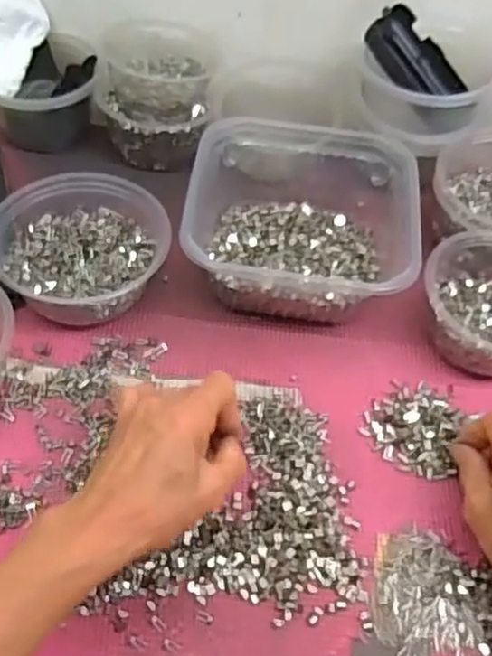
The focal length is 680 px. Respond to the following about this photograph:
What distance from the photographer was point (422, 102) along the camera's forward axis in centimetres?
59.9

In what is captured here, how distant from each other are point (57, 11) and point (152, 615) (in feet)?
1.75

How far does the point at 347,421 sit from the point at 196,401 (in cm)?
15.6

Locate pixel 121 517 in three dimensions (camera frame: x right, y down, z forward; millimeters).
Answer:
(-65, 99, 344)

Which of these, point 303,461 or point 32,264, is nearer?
point 303,461

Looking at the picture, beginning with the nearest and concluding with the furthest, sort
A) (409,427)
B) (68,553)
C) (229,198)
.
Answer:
(68,553) → (409,427) → (229,198)

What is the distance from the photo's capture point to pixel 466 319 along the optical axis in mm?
548

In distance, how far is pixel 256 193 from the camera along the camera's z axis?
61.5 centimetres

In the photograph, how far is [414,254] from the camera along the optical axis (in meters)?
0.50

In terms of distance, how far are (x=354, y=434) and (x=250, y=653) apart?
0.557 feet

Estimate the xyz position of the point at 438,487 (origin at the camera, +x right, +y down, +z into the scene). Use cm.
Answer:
(13.2, 11.1, 47.4)

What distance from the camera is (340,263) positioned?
0.57 meters

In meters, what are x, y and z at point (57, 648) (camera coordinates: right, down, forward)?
(-0.111, 0.189, 0.380)

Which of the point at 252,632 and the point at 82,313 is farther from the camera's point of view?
the point at 82,313

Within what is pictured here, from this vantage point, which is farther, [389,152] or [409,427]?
[389,152]

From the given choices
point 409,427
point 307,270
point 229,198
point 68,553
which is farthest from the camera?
point 229,198

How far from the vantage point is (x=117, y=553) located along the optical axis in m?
0.34

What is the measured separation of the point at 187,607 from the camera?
403mm

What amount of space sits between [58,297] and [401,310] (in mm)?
279

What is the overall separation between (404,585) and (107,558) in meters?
0.20

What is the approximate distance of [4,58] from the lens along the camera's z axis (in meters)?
0.62

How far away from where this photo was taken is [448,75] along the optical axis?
2.031 ft

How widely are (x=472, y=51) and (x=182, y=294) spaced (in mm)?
322
